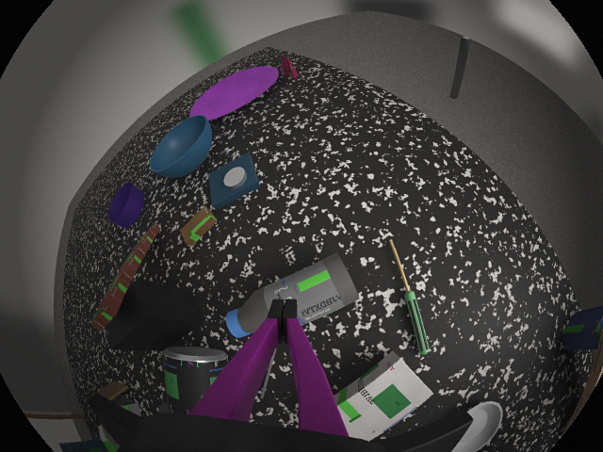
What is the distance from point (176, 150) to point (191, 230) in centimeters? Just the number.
22.3
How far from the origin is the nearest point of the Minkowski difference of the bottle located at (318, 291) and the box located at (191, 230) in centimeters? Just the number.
13.0
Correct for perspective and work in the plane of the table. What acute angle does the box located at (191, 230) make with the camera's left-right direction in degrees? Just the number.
40
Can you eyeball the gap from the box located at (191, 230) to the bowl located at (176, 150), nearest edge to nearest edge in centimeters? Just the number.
8.7
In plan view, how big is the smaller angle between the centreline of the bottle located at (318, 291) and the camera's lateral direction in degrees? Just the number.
23
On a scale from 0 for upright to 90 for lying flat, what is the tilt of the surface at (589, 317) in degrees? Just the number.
0
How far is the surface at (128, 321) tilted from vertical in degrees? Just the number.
90
